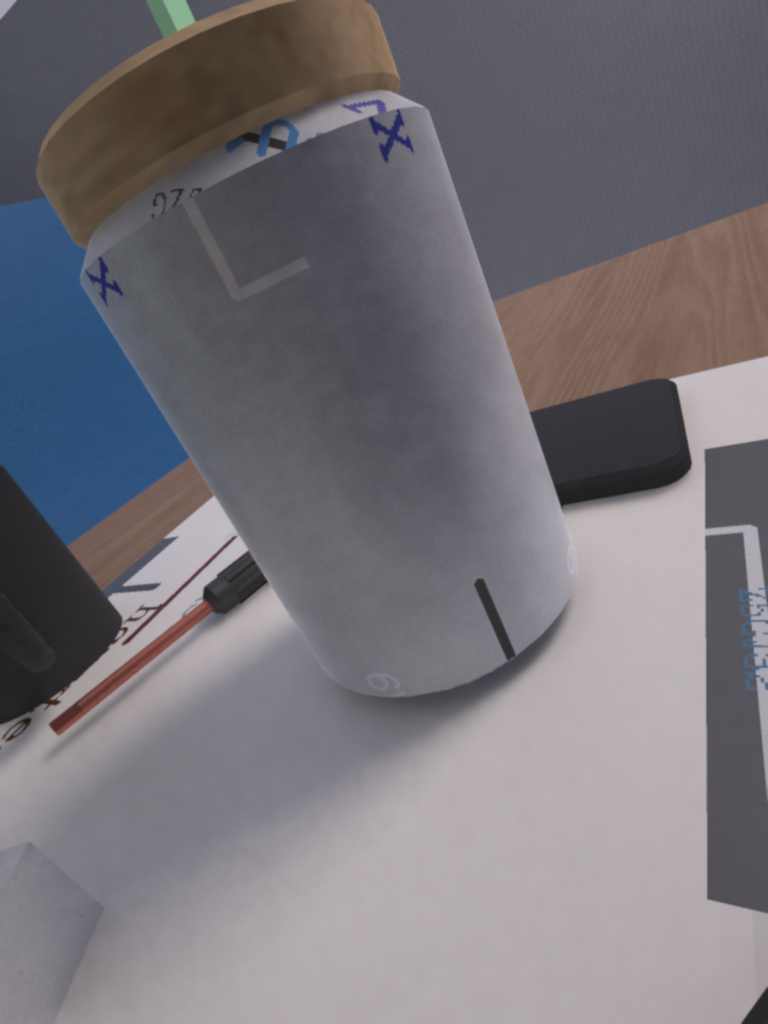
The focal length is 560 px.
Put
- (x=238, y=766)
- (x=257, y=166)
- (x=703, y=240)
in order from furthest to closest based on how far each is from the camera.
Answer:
1. (x=703, y=240)
2. (x=238, y=766)
3. (x=257, y=166)

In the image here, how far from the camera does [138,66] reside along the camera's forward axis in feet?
0.269

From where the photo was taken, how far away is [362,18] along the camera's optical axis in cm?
9.5

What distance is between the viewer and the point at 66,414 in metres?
0.607

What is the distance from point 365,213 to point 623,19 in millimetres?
2801

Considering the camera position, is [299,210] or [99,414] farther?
[99,414]

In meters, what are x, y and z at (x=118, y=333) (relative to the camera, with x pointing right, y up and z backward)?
(-0.052, 0.035, -0.110)

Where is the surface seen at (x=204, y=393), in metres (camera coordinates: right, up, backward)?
(-0.033, 0.022, -0.104)

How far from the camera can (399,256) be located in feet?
0.320

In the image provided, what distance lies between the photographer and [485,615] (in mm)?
124

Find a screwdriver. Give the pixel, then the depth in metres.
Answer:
(215, 600), 0.216 metres

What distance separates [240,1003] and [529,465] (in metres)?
0.115

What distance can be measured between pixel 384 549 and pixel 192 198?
69mm

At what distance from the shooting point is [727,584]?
0.130 meters

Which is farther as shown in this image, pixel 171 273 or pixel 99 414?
pixel 99 414

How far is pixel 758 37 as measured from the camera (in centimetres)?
198.2

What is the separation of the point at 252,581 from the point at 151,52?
171 millimetres

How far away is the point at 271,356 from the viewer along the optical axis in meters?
0.097
